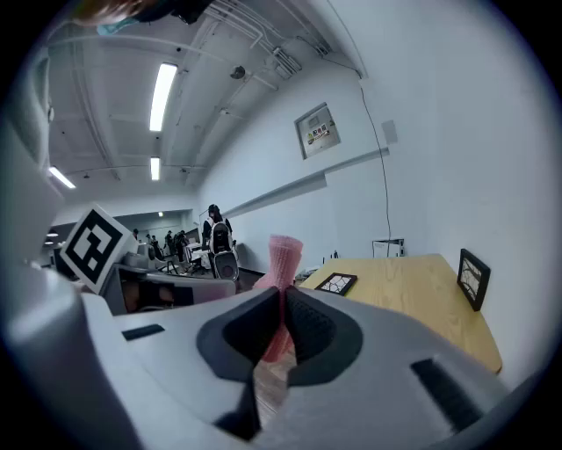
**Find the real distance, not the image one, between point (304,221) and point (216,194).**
About 256 cm.

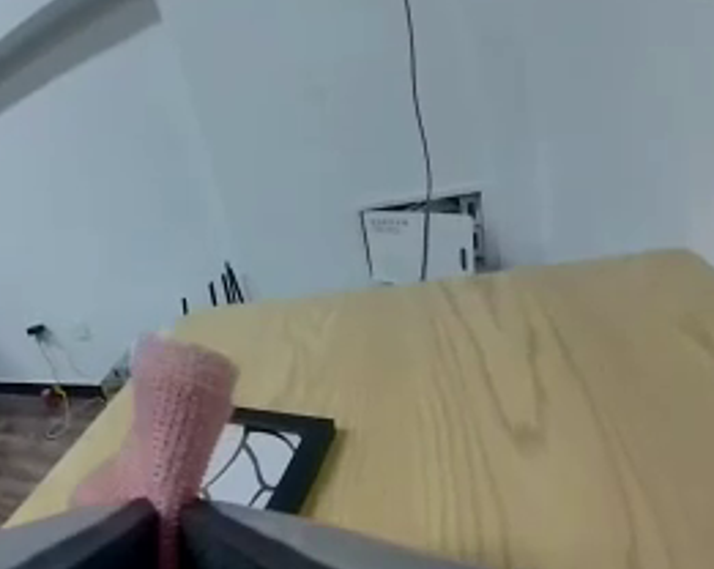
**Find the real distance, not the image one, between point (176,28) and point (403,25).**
About 53 cm.

